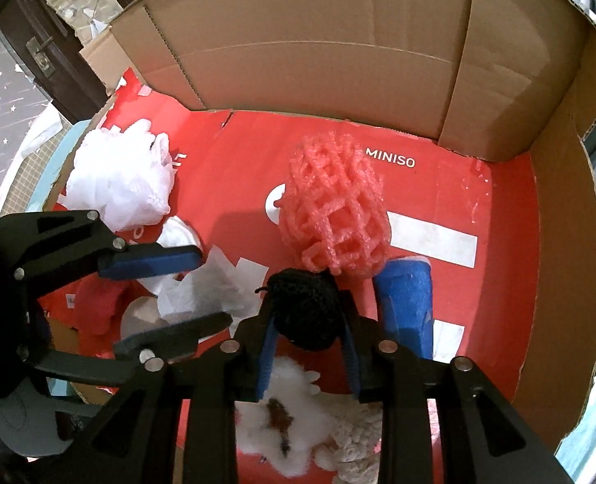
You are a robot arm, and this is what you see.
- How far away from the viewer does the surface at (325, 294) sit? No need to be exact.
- roughly 0.10 metres
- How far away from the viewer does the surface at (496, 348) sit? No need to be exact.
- roughly 0.09 metres
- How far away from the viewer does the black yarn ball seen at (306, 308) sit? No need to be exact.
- roughly 0.10 metres
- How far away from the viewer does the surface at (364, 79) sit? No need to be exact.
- roughly 0.13 metres
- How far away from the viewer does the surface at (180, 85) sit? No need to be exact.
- roughly 0.19 metres
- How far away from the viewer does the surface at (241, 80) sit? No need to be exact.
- roughly 0.16 metres
